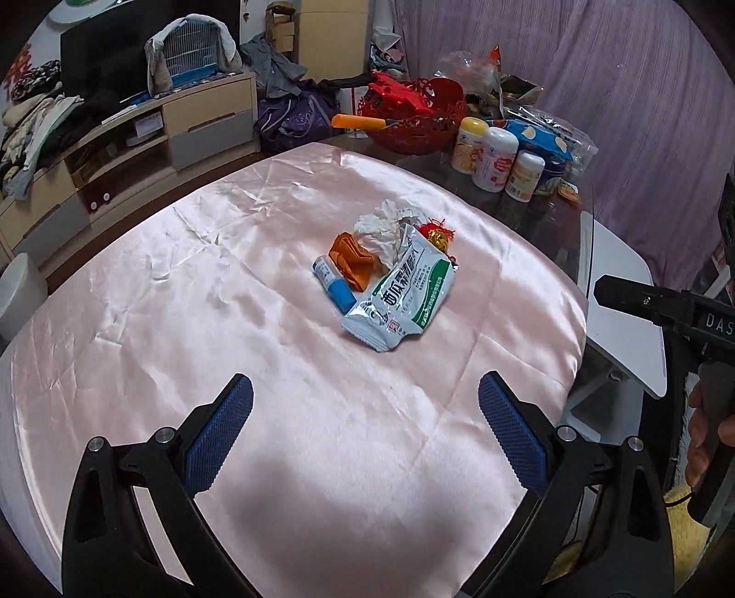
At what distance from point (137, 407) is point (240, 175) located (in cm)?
35.8

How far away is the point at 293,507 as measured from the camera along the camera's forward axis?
0.14 m

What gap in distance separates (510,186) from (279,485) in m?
0.51

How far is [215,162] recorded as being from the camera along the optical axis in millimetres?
1178

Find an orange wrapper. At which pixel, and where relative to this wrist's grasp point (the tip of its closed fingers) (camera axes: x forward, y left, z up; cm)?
(352, 262), offset (11.5, 1.4, 6.4)

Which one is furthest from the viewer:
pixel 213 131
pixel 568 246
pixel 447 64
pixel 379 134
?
pixel 213 131

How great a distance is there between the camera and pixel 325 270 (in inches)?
9.73

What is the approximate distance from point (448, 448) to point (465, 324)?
111mm

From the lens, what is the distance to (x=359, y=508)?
0.14 m

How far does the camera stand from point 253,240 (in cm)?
28.7

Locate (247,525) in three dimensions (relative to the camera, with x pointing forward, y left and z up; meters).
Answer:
(0.125, 0.078, -0.148)

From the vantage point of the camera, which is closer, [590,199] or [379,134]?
[379,134]

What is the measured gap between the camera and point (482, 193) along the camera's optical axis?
0.42 m

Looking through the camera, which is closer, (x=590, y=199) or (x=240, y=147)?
(x=590, y=199)

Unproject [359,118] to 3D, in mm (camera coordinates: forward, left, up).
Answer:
(381, 14, 278)

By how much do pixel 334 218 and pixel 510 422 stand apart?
11.36 inches

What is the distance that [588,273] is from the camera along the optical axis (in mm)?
327

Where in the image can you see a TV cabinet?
[138,138]

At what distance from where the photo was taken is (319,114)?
1292 millimetres

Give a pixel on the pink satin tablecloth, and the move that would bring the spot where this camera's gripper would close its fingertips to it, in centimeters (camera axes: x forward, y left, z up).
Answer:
[229,322], offset (9.1, 11.9, 1.2)

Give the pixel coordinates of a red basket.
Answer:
(413, 115)
